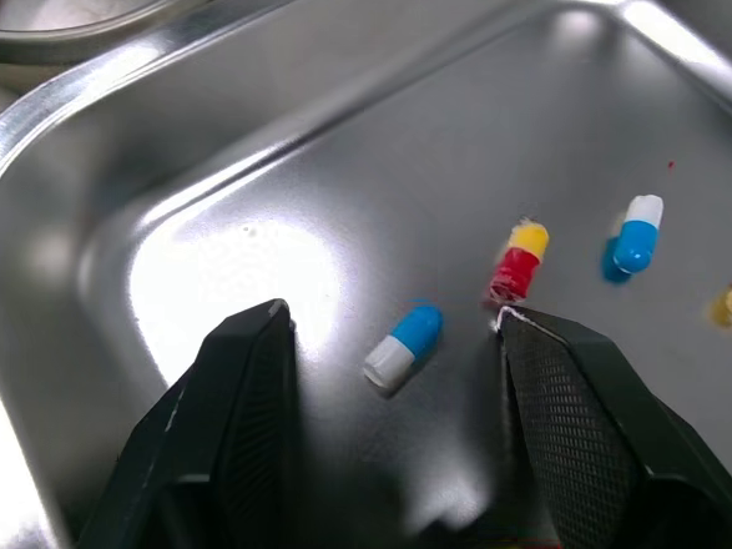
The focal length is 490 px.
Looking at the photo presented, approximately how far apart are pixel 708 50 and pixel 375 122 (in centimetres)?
9.1

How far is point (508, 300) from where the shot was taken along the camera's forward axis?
0.353 feet

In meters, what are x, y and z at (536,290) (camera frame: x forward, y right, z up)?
(0.111, 0.039, -0.004)

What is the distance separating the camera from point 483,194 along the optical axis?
12.1cm

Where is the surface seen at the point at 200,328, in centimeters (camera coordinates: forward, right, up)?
(10.6, -3.6, -1.2)

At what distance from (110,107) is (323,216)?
0.051m

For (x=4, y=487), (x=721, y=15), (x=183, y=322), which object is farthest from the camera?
(x=721, y=15)

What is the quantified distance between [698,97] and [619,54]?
0.025 m

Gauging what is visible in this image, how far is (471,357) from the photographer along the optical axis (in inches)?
4.12

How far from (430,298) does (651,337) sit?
4.9cm

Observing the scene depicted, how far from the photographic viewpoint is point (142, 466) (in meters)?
0.062

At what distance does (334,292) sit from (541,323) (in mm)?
44

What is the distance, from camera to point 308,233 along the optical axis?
0.381 feet

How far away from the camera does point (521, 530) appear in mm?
91

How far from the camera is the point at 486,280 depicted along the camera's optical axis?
112 mm

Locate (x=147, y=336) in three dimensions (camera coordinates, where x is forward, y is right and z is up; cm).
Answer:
(10.5, -4.8, -1.4)

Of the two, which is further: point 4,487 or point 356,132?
point 356,132

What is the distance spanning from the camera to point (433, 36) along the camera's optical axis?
0.134 metres

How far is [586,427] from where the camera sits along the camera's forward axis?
0.223 feet

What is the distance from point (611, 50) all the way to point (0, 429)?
0.561 ft

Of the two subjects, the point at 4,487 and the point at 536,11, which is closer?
the point at 4,487

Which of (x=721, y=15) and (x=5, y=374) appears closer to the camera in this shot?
(x=5, y=374)

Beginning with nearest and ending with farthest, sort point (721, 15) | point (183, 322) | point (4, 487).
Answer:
1. point (4, 487)
2. point (183, 322)
3. point (721, 15)
